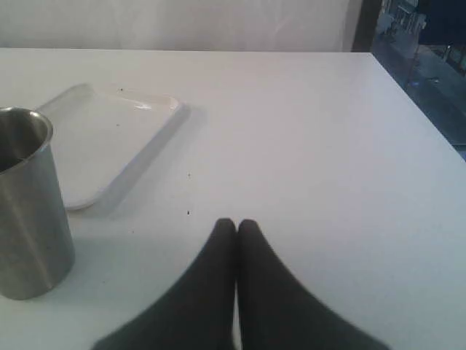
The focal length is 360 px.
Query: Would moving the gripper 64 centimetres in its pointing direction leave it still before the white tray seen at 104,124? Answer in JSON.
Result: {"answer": false}
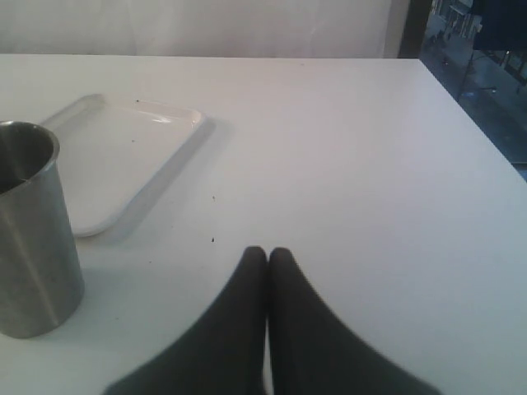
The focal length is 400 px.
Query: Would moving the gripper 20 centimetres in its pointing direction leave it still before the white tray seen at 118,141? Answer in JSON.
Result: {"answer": true}
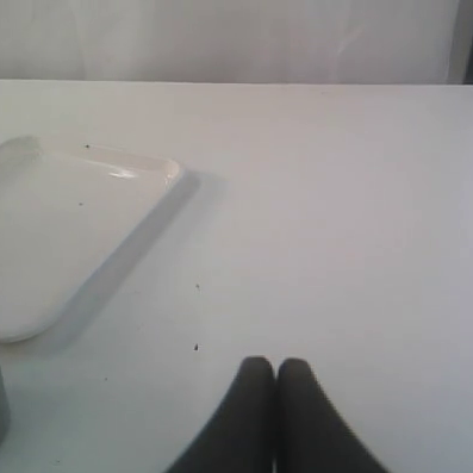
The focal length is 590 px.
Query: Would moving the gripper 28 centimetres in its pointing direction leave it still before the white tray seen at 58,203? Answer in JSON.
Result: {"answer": true}
